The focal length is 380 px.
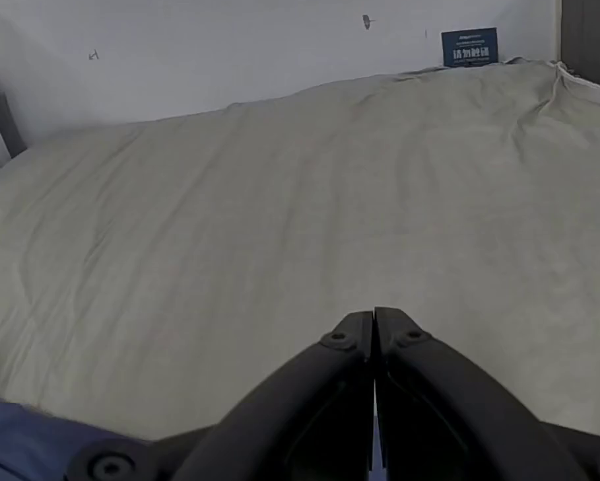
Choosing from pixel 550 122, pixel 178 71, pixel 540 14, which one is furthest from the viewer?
pixel 178 71

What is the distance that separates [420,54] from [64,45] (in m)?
1.30

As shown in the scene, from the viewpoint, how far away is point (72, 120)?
1337 millimetres

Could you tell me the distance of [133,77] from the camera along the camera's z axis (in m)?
1.18

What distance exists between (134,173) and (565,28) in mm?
1196

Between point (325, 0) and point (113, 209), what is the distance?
0.80 m

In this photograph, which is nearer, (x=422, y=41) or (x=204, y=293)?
(x=204, y=293)

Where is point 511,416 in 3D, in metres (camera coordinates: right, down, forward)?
(0.036, 0.035, 0.058)

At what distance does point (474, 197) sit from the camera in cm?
49.4

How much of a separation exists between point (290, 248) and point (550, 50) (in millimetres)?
1048

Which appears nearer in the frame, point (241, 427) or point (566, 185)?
point (241, 427)

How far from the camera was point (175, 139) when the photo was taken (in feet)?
3.17

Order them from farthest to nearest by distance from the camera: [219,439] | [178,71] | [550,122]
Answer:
[178,71] → [550,122] → [219,439]

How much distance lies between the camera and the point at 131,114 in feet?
4.17

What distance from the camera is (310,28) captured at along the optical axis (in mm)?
984

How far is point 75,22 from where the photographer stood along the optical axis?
107.0 cm

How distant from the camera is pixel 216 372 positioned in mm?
403

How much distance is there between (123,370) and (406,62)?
105.0 centimetres

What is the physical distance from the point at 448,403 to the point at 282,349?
355 millimetres

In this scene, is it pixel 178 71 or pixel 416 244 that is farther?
pixel 178 71

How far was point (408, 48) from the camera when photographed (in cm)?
97.5

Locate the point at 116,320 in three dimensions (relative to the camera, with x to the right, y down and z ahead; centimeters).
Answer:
(-25.5, 12.0, 48.9)

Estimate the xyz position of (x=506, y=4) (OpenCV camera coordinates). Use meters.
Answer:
(0.595, -0.680, 0.824)
